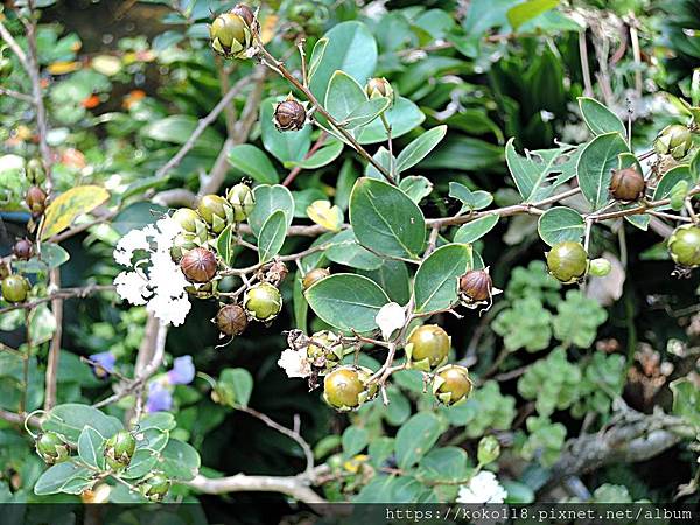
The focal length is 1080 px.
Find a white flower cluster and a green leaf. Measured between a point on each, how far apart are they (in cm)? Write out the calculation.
White flower cluster: pixel (153, 272), depth ≈ 29.9 cm
Green leaf: pixel (347, 301), depth ≈ 29.8 cm
Difference across the image ≈ 5.4 cm
Depth difference = 29.9 - 29.8 = 0.1 cm
Total distance = √(difference across the image² + depth difference²) = √(5.4² + 0.1²) = 5.4 cm
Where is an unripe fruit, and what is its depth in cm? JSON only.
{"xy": [348, 387], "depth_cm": 26.5}
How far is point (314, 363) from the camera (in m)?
0.28
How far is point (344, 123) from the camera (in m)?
0.30
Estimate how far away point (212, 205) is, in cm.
30.3
